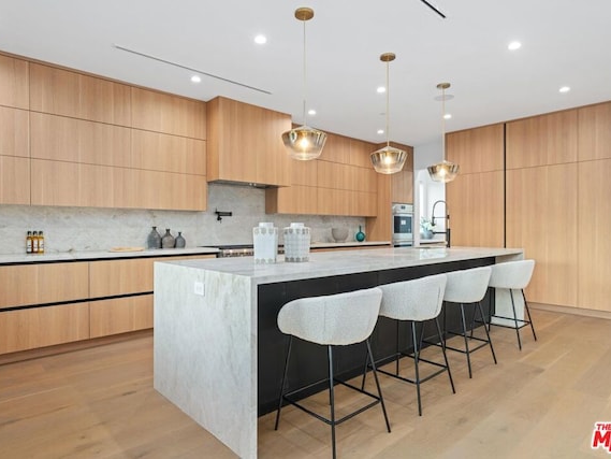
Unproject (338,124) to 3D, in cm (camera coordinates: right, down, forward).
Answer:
(52, -163, 595)

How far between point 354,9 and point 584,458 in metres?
3.07

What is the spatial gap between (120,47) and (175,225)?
2158 millimetres

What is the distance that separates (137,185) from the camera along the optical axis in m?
4.24

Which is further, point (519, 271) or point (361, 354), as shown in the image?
point (519, 271)

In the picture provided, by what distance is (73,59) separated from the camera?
3580 mm

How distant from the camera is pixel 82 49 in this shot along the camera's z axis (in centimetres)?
339

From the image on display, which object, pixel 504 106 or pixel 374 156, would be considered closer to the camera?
pixel 374 156

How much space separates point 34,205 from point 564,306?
6476mm

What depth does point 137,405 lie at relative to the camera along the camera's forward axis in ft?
8.01

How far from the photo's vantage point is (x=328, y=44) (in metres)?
3.35

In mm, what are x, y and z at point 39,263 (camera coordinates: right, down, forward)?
(-2336, 302, 3321)

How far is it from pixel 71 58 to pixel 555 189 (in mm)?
5961

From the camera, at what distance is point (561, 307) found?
5250 mm

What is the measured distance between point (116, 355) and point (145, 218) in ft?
5.71

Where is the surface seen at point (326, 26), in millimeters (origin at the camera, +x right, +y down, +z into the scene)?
(171, -1617, 3054)

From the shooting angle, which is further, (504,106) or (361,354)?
(504,106)

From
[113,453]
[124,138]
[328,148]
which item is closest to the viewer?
[113,453]

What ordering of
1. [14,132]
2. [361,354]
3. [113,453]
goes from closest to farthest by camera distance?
[113,453], [361,354], [14,132]

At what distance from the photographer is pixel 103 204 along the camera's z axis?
158 inches

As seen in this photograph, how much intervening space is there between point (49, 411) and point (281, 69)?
3.41m

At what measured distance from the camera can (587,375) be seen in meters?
2.97

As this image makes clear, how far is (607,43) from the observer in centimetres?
336
